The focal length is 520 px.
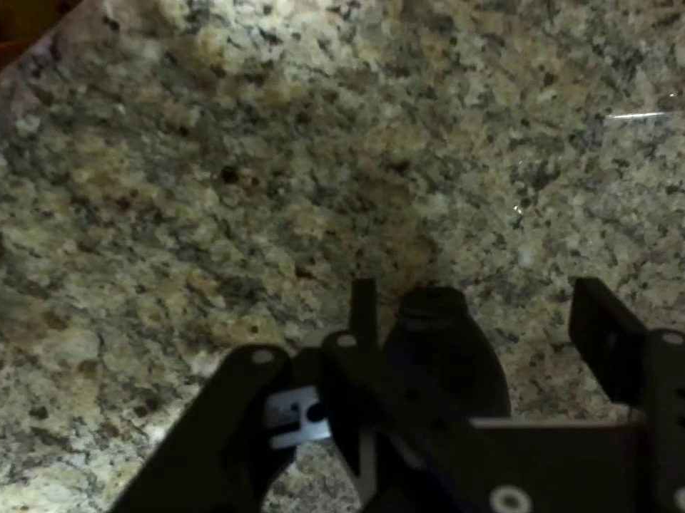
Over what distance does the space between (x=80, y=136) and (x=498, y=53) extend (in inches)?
6.11

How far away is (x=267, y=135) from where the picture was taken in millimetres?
193

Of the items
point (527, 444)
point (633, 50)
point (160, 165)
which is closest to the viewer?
point (527, 444)

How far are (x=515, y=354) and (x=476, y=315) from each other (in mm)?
28

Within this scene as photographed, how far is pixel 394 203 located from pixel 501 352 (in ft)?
0.28

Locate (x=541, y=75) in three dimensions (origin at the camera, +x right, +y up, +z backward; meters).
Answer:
(0.081, 0.074, -0.208)

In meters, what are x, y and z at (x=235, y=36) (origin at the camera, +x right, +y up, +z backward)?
(-0.036, 0.076, -0.184)

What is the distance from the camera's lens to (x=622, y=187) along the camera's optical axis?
0.738 ft

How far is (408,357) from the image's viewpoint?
0.580ft

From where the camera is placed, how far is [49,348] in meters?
0.19

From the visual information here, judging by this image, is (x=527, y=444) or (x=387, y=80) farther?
(x=387, y=80)

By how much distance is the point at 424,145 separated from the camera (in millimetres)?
205

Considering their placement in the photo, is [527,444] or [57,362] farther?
[57,362]

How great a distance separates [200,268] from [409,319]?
0.08 metres

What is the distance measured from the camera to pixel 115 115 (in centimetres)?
18.2

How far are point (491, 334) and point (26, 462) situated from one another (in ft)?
0.61

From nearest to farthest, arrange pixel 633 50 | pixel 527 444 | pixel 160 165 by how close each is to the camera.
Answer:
pixel 527 444, pixel 160 165, pixel 633 50

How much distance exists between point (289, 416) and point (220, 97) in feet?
0.40

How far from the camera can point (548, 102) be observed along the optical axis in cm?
21.1

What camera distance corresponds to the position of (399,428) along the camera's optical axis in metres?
0.09

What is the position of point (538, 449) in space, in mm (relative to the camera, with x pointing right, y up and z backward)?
(34, -33, -87)

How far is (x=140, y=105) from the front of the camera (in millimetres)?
183
